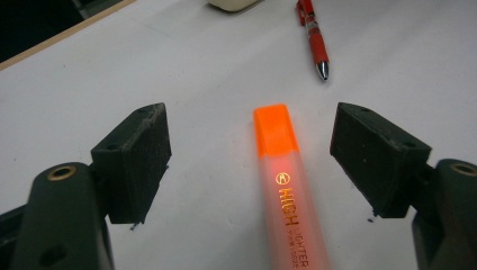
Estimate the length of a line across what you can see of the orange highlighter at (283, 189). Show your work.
Real size ≈ 2.3 cm
Endpoints: (263, 192), (308, 186)
Apparent size = √((308 − 263)² + (192 − 186)²) = 45 px
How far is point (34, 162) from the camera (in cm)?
19.2
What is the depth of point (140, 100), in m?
0.216
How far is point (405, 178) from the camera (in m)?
0.071
